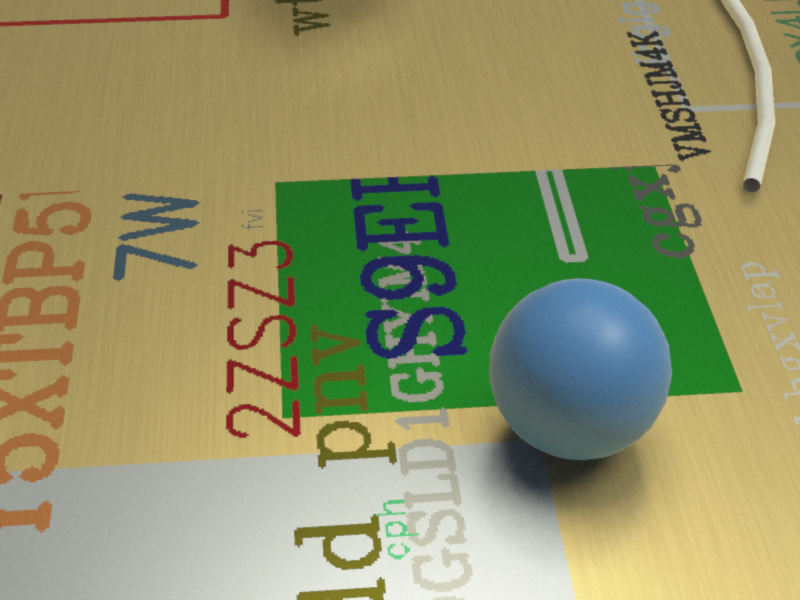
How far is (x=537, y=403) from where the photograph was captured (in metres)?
0.296

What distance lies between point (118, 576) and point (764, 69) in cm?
27.5

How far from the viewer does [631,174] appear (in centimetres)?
40.6

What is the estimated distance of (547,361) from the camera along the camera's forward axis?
0.964 ft

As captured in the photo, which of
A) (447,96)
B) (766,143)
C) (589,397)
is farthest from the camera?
(447,96)

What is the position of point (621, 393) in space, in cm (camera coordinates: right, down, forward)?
(4.9, 2.1, 29.3)

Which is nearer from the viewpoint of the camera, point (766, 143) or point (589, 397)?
point (589, 397)

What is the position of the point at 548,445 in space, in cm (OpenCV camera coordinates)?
(3.4, 3.3, 30.3)

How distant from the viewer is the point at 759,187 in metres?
0.399

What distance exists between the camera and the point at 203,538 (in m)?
0.301

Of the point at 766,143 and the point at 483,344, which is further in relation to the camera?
the point at 766,143

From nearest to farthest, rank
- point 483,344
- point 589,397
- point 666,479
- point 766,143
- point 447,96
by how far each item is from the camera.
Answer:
point 589,397 < point 666,479 < point 483,344 < point 766,143 < point 447,96

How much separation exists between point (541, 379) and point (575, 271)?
0.275 ft

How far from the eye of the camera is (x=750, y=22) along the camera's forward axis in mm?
465

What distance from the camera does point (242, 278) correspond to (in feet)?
1.208

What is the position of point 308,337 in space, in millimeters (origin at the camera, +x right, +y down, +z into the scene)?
(-24, 10, 351)

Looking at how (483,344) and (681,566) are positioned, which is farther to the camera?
(483,344)

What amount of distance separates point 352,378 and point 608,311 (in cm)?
7.5

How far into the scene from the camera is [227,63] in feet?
1.479

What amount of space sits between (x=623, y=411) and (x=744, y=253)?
0.343ft

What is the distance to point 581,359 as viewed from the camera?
0.957 feet

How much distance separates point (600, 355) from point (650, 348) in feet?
0.044
